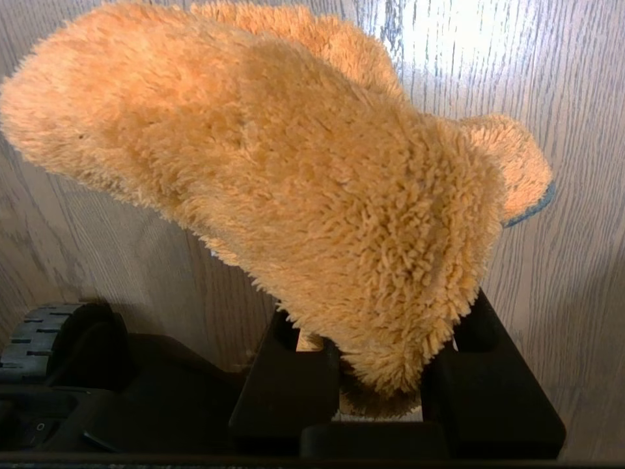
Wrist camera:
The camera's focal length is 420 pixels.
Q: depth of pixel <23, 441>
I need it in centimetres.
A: 35.5
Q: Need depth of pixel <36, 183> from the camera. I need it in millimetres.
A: 481
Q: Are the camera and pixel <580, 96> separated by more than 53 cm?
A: No
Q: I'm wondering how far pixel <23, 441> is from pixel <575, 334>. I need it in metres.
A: 0.602
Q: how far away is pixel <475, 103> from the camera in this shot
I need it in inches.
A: 16.4
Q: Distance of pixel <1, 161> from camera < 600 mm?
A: Yes
